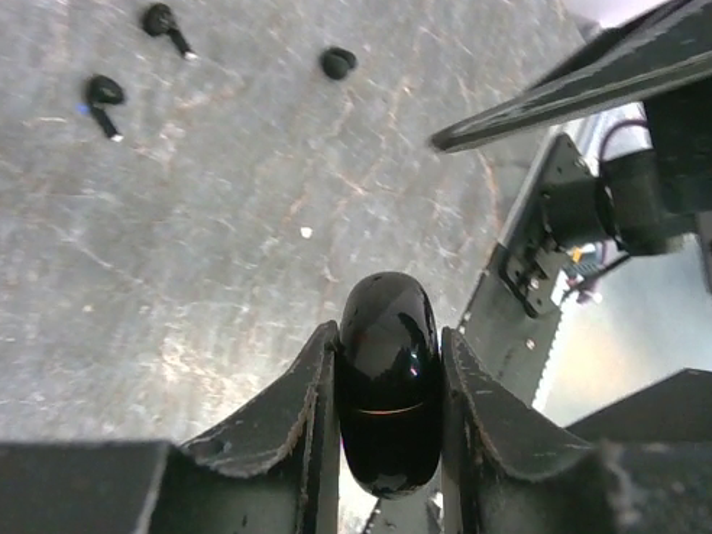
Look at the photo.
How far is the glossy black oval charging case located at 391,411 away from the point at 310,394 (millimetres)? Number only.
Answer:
25
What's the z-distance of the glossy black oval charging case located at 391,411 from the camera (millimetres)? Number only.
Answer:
117
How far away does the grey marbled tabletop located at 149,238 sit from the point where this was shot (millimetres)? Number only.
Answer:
305
